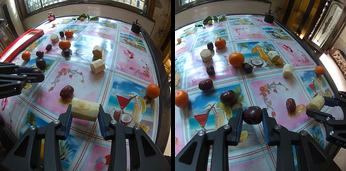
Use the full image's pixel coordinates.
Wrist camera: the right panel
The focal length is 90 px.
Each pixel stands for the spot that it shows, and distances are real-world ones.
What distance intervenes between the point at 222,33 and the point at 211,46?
0.12 m

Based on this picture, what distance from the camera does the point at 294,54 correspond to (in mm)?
280

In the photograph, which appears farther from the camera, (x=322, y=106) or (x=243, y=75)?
(x=243, y=75)

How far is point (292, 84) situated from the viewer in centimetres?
20.8

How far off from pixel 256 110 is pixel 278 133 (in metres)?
0.04

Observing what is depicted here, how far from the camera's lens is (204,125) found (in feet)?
0.39

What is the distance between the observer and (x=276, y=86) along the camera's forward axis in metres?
0.20

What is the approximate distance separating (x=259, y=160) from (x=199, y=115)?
0.13m

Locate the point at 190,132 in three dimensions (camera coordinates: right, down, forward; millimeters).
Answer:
(-124, 87, 101)

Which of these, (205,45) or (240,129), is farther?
(205,45)

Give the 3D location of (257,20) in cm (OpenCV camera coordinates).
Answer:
(-0.9, -38.1, 40.2)

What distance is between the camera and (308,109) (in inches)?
5.57

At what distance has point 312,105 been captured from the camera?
13.8 cm

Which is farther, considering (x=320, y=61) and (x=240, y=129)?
(x=320, y=61)

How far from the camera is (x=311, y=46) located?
1.15 metres

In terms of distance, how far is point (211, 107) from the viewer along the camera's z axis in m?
0.14

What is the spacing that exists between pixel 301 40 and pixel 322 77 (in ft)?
0.75
